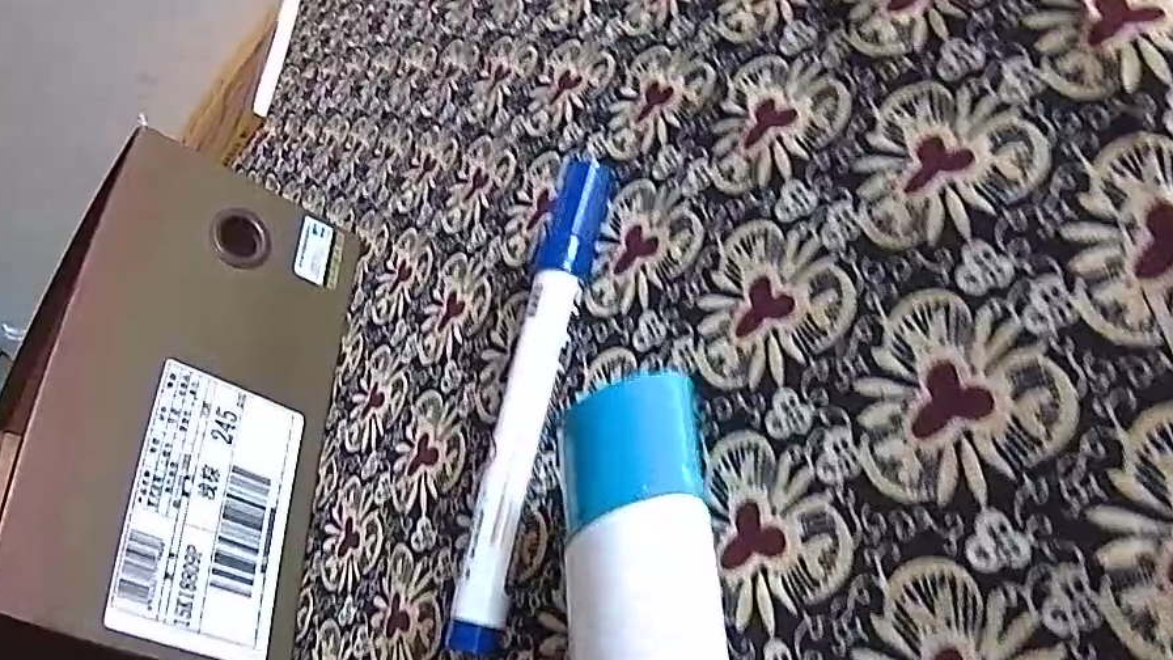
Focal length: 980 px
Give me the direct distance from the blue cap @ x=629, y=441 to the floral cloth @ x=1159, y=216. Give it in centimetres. 10.6 centimetres
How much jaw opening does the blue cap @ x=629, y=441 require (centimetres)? 2.8 centimetres
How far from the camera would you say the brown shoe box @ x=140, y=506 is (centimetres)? 28.6 centimetres
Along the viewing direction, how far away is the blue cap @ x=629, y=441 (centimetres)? 19.0 centimetres
